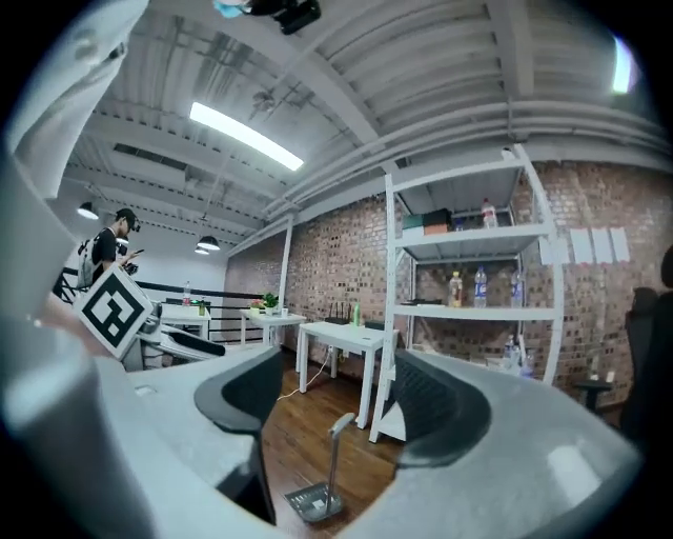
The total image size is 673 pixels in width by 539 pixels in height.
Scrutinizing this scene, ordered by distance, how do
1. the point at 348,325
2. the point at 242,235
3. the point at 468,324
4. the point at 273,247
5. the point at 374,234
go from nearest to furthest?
the point at 468,324, the point at 348,325, the point at 374,234, the point at 273,247, the point at 242,235

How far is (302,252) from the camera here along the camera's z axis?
8.629 feet

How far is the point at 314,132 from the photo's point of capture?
60.11 inches

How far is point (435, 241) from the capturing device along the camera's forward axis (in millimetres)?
807

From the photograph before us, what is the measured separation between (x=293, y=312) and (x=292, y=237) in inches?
53.65

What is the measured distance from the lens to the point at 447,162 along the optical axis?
1314mm

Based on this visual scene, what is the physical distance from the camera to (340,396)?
4.506 ft

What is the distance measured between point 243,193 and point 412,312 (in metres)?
3.40

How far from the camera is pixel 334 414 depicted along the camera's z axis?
1095 mm

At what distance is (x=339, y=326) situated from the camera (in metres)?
1.53

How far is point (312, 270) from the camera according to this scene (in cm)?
238.8

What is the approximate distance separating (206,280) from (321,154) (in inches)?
238.34

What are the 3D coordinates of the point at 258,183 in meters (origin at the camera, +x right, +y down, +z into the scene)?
(-1.257, -1.363, 2.173)

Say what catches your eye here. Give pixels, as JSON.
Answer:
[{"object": "upright handle", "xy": [334, 461]}]

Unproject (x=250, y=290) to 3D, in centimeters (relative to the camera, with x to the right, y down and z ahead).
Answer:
(-230.3, 52.0, 388.3)

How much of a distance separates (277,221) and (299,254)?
1.04 m

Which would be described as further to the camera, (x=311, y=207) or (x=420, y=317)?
(x=311, y=207)

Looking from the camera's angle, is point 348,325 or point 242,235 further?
point 242,235
